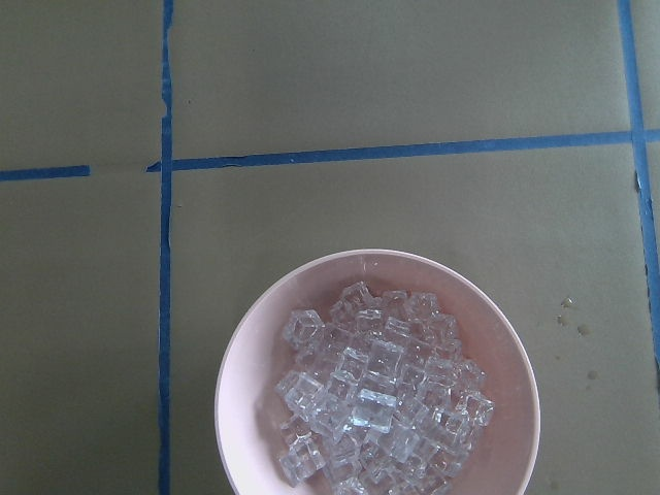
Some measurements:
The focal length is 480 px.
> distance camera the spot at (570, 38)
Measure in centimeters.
41.0
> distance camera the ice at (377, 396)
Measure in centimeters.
33.1
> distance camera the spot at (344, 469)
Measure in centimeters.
34.9
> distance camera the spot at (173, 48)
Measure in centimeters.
44.1
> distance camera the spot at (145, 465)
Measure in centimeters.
40.3
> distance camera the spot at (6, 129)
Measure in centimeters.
44.7
